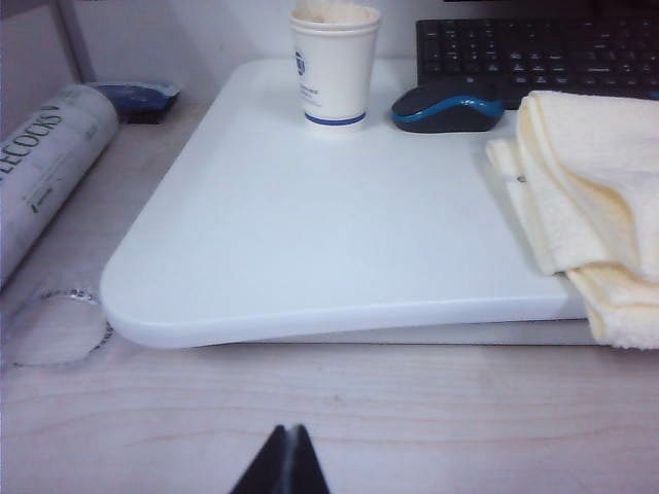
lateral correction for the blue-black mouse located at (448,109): right
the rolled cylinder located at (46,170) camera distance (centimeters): 38
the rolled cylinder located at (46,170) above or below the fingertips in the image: above
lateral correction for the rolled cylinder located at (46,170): left
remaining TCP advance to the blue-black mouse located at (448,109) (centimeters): 34
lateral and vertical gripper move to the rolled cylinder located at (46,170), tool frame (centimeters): 23 left / 5 down
